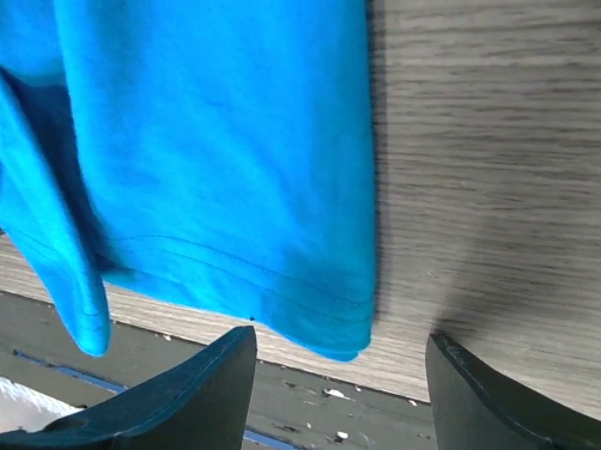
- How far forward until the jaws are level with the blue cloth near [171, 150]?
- About 3.4 cm, forward only.
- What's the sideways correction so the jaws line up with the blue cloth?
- I'd say 4.8 cm to the left.
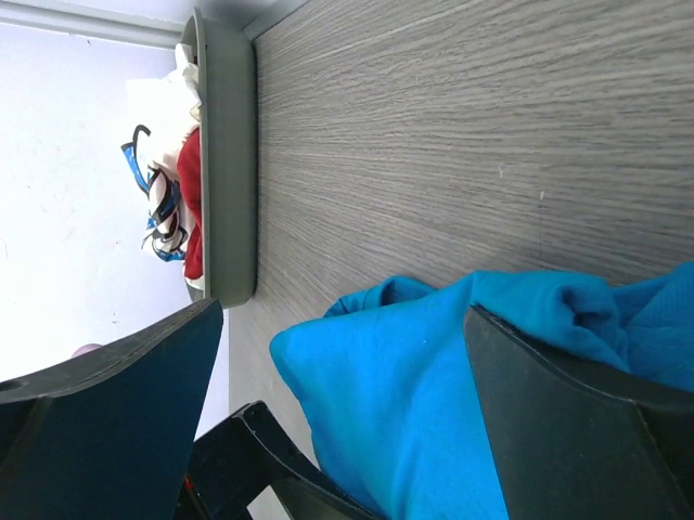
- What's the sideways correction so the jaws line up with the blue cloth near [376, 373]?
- I'd say 1.6 cm to the right.
